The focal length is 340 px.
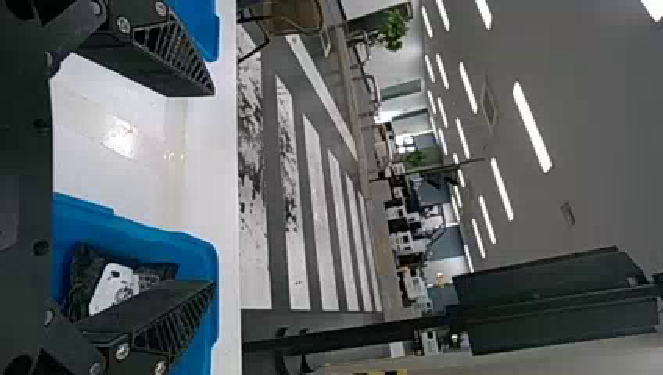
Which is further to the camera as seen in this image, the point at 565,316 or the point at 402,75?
the point at 402,75

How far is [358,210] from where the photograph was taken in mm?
6303

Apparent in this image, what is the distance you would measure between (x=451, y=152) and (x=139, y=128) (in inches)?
295.95

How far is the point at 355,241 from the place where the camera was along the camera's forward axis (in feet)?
17.608

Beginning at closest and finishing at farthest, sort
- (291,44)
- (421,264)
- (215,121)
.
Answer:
(215,121)
(291,44)
(421,264)

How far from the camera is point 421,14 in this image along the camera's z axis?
703.0 cm

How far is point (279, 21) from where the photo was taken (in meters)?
2.200

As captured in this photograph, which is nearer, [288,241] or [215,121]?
[215,121]

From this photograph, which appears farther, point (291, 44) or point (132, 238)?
point (291, 44)

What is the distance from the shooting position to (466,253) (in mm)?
8301

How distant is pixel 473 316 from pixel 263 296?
4.427ft

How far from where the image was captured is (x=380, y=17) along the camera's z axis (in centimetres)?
708.8

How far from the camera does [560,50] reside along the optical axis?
3340 mm

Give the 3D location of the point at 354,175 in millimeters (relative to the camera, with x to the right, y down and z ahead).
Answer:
(336, -197, 6623)

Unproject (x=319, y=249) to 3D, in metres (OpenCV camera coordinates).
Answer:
(-0.178, 0.663, 3.554)

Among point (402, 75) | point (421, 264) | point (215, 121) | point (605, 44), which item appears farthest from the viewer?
point (421, 264)

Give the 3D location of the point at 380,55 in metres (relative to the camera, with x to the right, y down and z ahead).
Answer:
(0.940, -2.800, 7.261)

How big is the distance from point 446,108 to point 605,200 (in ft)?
14.756

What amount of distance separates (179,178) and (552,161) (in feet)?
15.042

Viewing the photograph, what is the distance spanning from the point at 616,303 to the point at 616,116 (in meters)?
2.064

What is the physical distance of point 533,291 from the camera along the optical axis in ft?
4.625

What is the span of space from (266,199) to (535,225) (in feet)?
14.796

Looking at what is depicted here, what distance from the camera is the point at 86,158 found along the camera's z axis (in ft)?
1.255
